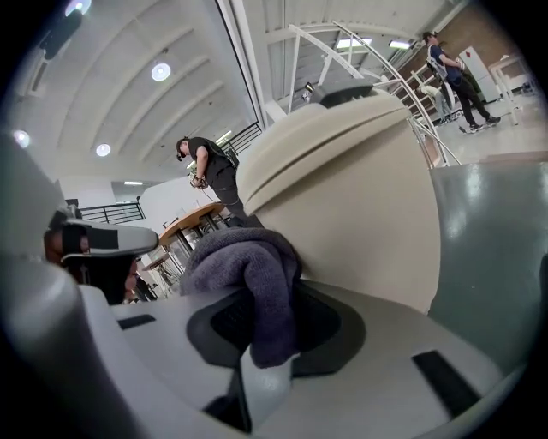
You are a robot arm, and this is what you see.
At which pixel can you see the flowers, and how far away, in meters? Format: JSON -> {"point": null, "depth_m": null}
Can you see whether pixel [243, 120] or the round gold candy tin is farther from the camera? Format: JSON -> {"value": null}
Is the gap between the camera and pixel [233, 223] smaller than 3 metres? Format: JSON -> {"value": true}
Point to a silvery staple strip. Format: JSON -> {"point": null}
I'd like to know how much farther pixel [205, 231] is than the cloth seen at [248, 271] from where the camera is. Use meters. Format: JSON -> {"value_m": 1.97}
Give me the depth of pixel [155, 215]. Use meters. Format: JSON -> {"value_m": 3.68}
